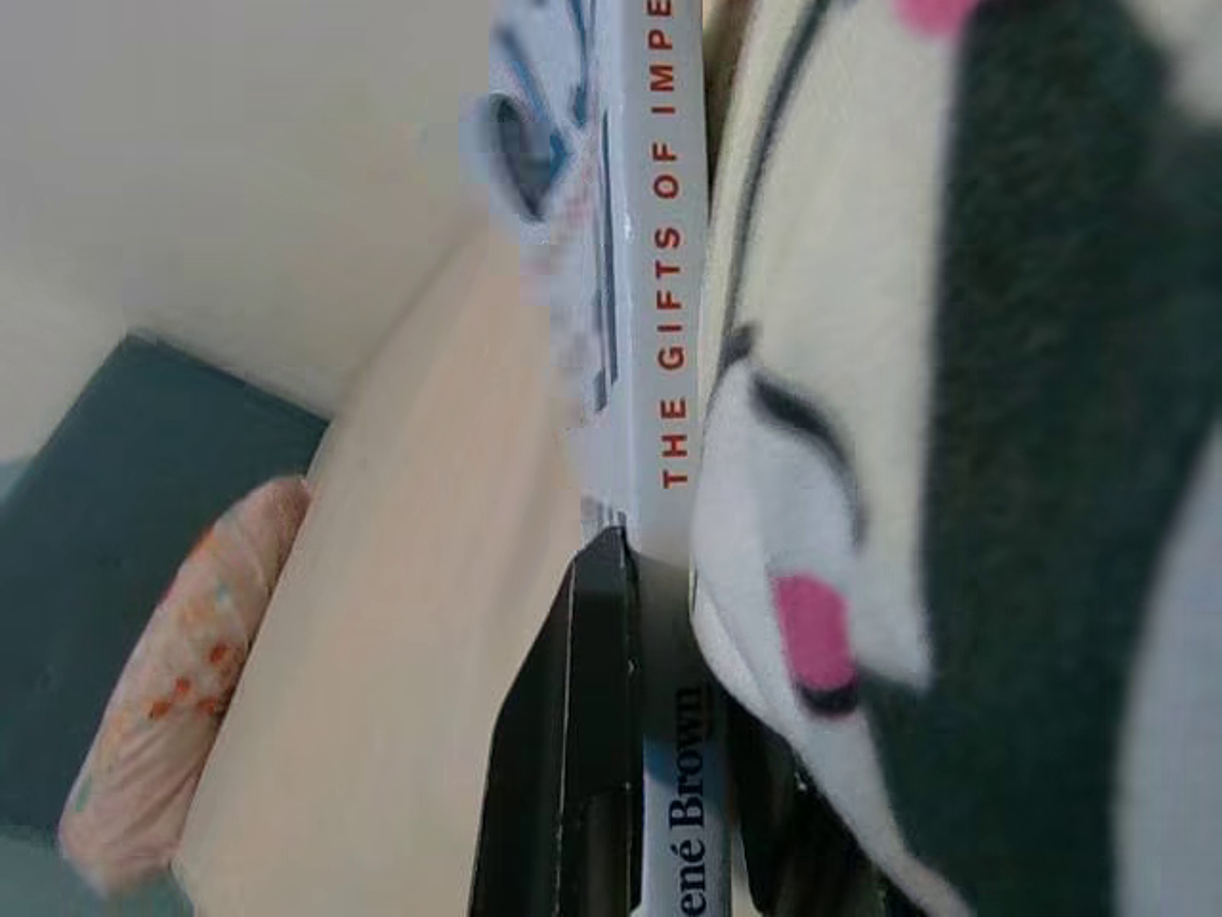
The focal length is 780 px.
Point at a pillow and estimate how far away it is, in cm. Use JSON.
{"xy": [128, 801], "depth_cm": 85.8}
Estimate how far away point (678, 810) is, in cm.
8.4
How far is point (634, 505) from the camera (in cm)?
9.4
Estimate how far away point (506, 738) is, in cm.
7.2
